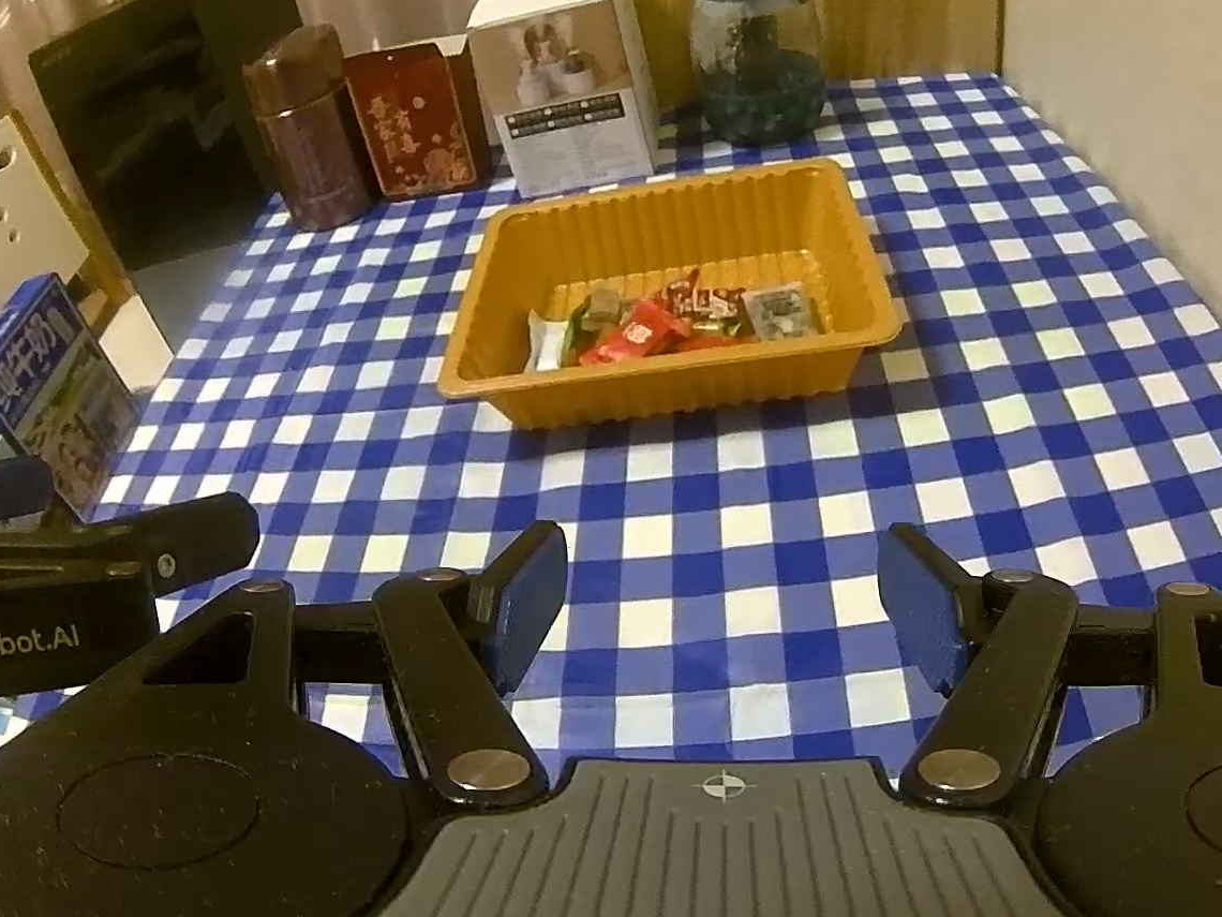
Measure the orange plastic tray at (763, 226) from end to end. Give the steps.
True size ≈ 27.2 cm
Opposite edges: (456, 323), (880, 268)
Apparent size = √((880 − 456)² + (323 − 268)²) = 428 px
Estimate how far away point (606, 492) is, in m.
0.463
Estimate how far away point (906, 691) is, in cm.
34.2
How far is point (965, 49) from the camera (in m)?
0.826
